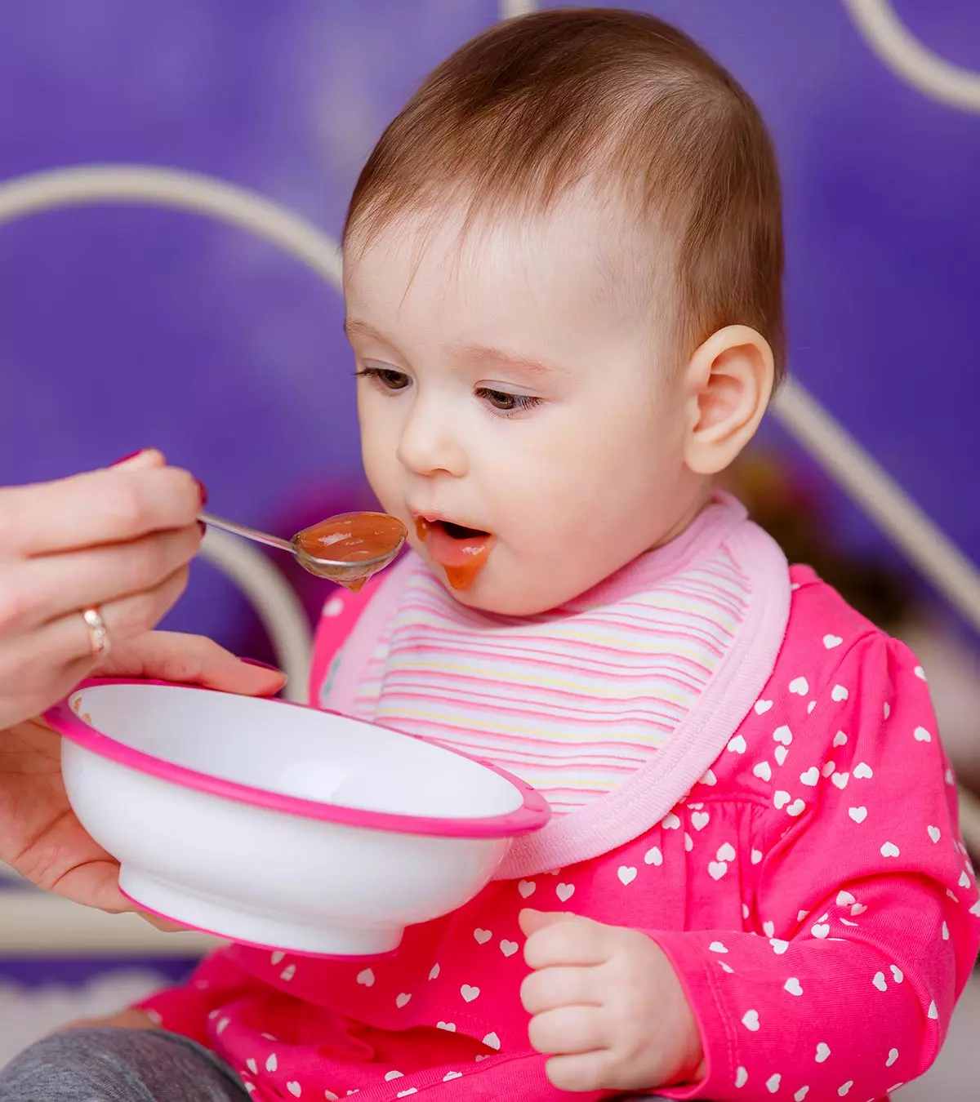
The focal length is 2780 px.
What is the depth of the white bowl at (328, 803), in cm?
71.4
